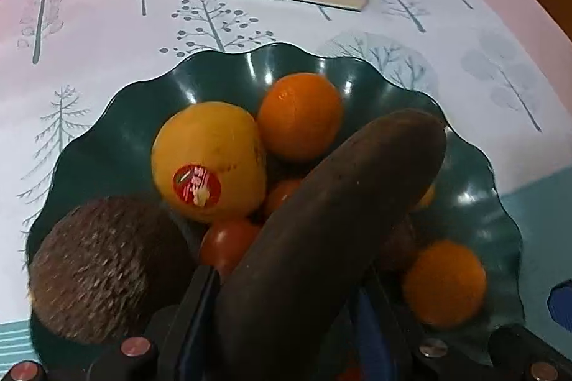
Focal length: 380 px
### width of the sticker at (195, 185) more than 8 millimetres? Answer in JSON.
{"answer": true}

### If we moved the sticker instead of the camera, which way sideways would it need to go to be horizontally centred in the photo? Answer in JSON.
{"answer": "right"}

